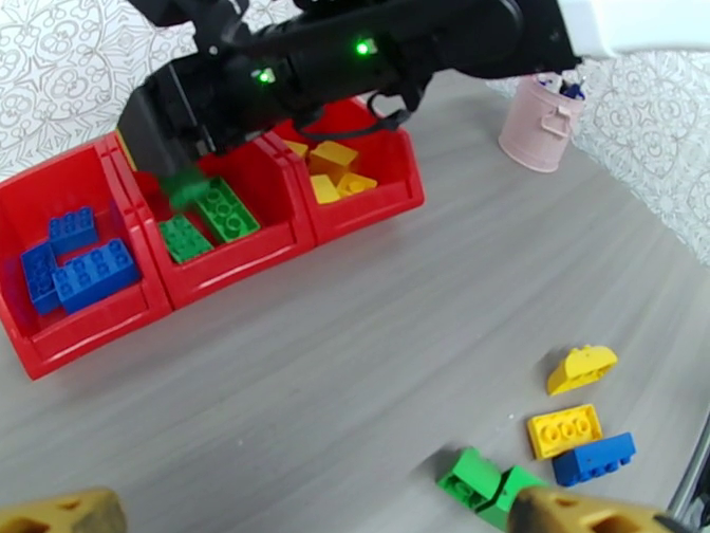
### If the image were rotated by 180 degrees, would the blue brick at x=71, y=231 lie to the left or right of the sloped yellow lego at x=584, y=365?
Right

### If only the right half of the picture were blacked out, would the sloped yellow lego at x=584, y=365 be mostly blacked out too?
Yes

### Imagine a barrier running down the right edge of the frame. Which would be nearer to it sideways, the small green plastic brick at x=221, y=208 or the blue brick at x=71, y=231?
The small green plastic brick

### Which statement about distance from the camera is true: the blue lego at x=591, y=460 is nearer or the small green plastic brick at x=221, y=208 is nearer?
The blue lego is nearer

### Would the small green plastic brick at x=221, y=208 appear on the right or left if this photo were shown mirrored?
Right

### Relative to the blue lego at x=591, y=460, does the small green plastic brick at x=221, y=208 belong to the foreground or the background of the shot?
The background

